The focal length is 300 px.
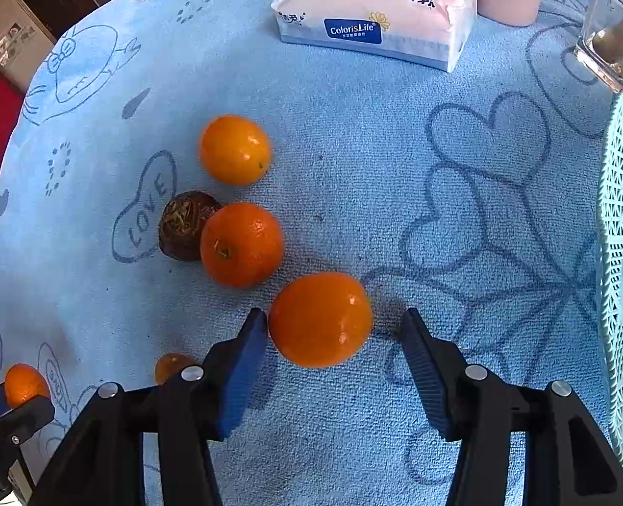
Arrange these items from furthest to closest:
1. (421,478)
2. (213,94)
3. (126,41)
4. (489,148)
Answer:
1. (126,41)
2. (213,94)
3. (489,148)
4. (421,478)

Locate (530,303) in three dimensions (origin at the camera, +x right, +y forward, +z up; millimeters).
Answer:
(96, 107, -24)

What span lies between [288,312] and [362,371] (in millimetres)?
44

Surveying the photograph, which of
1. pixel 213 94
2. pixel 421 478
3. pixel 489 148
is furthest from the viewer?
pixel 213 94

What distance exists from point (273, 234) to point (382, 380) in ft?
0.257

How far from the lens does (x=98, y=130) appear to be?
0.753 feet

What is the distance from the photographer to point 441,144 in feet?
0.443

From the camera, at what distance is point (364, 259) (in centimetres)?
13.4

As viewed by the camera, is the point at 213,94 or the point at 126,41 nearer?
the point at 213,94

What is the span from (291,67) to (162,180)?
0.380ft

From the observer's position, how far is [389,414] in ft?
0.375

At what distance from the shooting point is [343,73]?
6.38 inches

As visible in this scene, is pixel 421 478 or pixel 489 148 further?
pixel 489 148

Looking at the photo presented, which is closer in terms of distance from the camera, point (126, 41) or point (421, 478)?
point (421, 478)

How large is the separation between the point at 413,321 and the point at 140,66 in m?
0.351

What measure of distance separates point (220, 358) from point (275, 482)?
86mm

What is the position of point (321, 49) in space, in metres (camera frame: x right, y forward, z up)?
(0.005, 0.174, 0.140)

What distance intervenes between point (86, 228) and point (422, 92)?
0.866ft

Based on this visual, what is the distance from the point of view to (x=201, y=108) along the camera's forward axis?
189mm

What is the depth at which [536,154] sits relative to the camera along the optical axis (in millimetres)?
119

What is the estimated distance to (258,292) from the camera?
14.5cm

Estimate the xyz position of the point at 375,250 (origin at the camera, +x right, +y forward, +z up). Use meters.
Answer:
(0.029, 0.134, 0.001)

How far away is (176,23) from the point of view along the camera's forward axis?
0.251 m
